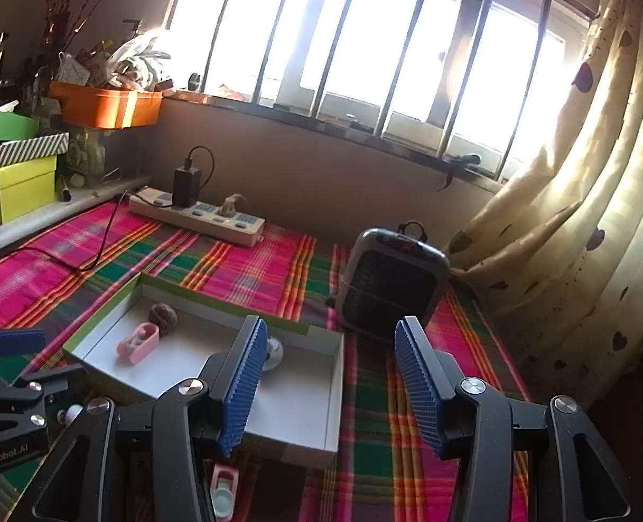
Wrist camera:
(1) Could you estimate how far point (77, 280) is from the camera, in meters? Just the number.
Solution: 0.323
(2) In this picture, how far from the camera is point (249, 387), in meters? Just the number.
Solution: 0.091
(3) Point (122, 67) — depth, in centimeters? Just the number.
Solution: 46.5
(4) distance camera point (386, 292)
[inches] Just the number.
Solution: 14.4
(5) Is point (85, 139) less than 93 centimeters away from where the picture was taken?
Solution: yes
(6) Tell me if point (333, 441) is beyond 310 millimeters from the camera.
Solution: no
